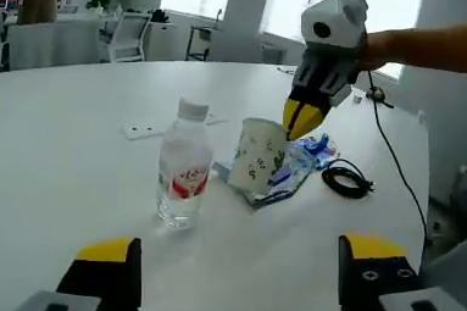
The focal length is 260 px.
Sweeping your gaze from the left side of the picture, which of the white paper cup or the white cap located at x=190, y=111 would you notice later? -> the white paper cup
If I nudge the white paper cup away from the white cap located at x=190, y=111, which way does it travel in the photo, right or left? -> right
